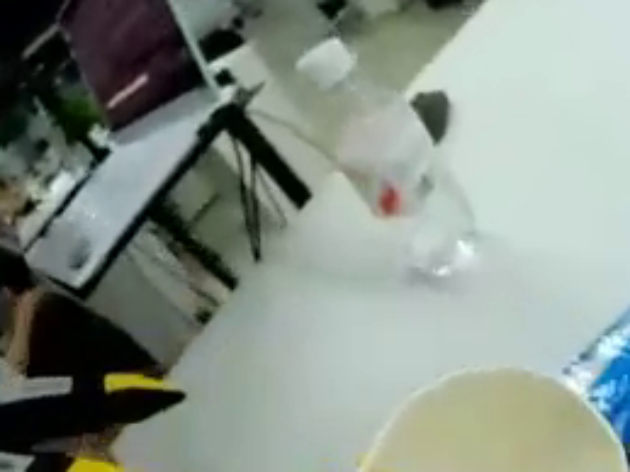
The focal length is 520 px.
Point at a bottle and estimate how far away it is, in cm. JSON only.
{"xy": [385, 154], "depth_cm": 30.6}
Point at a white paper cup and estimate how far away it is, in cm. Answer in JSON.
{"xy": [509, 439], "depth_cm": 11.3}
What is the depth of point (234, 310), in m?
0.504
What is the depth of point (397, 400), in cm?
30.9
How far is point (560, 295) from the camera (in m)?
0.293
